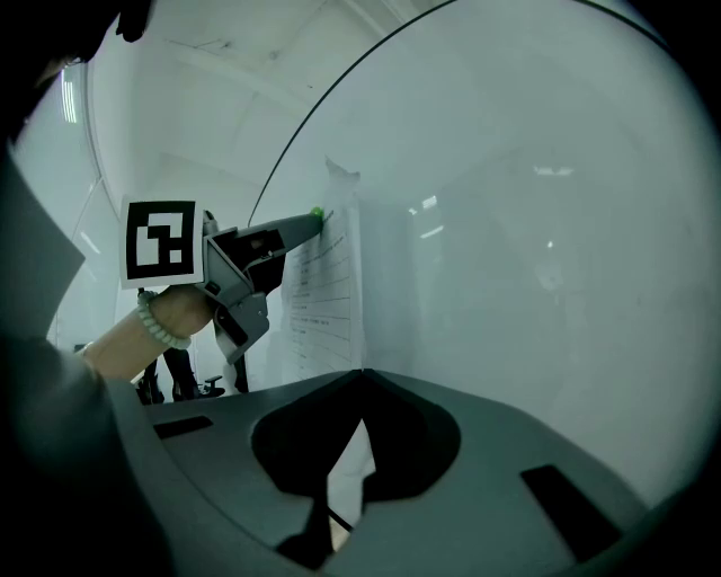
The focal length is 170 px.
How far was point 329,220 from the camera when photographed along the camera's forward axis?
0.599 ft

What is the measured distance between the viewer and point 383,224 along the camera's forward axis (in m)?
0.130

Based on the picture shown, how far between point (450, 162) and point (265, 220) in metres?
0.527

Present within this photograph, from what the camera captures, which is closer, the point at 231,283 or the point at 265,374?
the point at 231,283

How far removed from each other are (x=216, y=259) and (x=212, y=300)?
0.163 feet

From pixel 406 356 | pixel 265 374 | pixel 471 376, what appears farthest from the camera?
pixel 265 374

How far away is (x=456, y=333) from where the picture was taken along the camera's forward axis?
85mm

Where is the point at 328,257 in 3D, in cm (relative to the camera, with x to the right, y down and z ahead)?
(-3.5, -3.0, 17.5)

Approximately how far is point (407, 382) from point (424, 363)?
19mm

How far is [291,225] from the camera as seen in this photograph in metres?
0.158

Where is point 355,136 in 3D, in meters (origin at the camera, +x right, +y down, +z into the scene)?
(-0.008, -0.189, 0.174)

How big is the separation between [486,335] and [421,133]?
156 mm

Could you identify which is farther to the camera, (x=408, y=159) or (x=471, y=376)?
(x=408, y=159)

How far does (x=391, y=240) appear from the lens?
12.4 centimetres

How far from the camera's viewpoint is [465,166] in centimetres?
8.5

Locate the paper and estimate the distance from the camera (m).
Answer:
(328, 292), 0.167 m

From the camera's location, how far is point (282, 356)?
267 mm

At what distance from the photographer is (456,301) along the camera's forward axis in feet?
0.287
